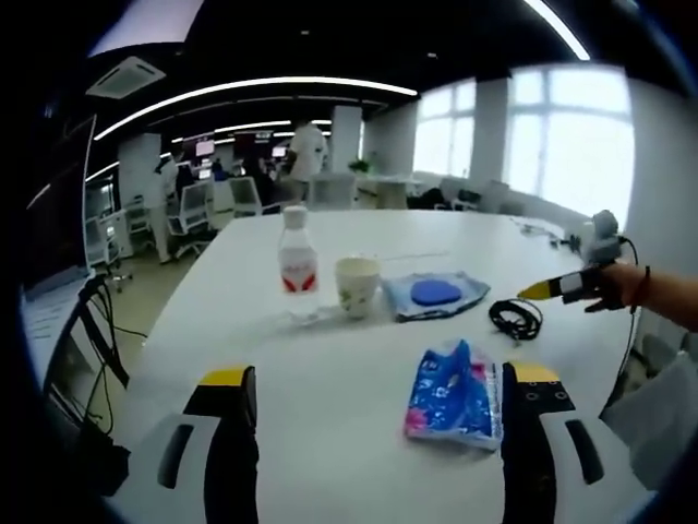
Q: What's the length of the vector from the blue tissue pack at pixel (454,404) to the paper cup at pixel (357,273) (cm)? Round it.
A: 23
Q: how long the paper cup at pixel (357,273) in real life
(Unit: cm) Round it.
A: 10
Q: Looking at the picture, what's the actual width of the paper cup at pixel (357,273) (cm)? Round it.
A: 6
Q: Can you tell me whether the paper cup at pixel (357,273) or the blue tissue pack at pixel (454,404) is closer to the camera?
A: blue tissue pack
